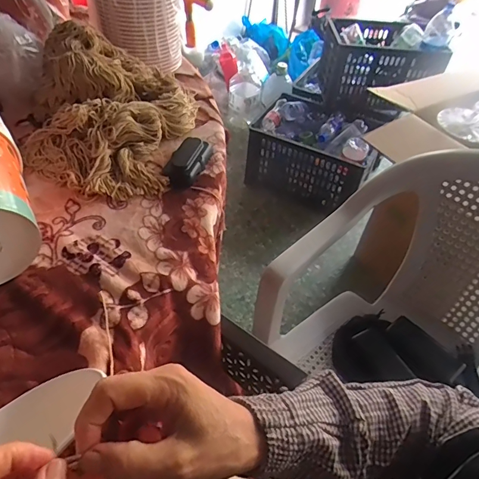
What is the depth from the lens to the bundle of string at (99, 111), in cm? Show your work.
Opposite edges: (42, 58), (194, 127)
Actual size parallel to the image plane ≈ 26.2 cm
Size in pixels = √((194 − 42)² + (127 − 58)²) = 167 px
Focal length ≈ 400 px
Depth = focal length × actual size / size in pixels = 400 × 26.2 / 167 = 62.8 cm
